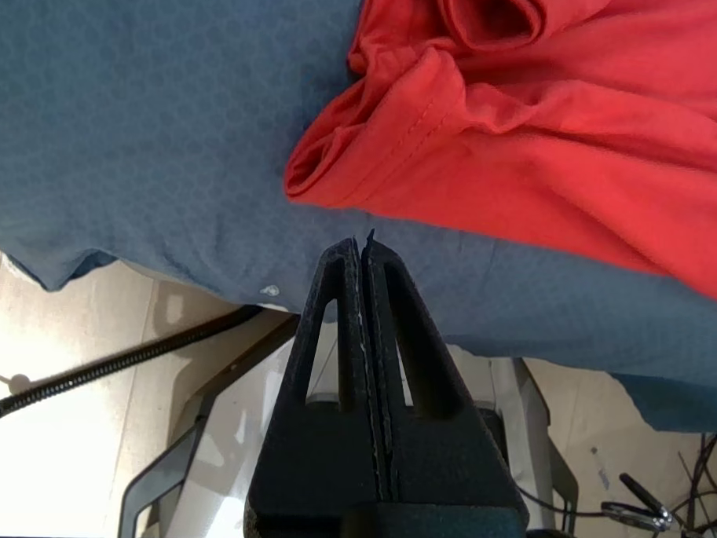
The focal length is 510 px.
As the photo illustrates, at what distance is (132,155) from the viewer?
208mm

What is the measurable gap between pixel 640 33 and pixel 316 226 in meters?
0.178

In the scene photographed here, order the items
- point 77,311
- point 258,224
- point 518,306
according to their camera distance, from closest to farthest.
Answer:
1. point 258,224
2. point 518,306
3. point 77,311

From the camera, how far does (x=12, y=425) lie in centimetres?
67.7

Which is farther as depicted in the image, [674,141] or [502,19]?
[674,141]

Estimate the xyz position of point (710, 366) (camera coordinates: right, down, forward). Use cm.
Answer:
(23.7, 6.6, 36.3)

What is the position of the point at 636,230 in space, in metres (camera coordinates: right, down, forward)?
(0.131, -0.018, 0.254)

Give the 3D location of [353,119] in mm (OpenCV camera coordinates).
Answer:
(-2, -55, 191)

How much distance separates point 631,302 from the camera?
0.306m

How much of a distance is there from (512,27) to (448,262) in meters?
0.115

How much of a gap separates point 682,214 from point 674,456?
1098mm

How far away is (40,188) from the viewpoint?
0.718 feet

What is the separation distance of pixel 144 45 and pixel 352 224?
0.381ft

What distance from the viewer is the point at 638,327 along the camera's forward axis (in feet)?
1.069

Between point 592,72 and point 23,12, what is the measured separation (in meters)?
0.242

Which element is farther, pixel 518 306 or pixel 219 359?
pixel 219 359

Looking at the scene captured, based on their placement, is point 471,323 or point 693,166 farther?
point 471,323

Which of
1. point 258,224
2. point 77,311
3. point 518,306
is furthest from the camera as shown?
point 77,311

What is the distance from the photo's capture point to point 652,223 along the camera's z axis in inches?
10.08

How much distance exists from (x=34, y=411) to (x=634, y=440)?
111.5 centimetres

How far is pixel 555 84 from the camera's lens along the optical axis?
21.5 centimetres

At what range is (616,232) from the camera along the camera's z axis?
253 mm

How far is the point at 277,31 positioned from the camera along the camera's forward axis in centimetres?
19.8
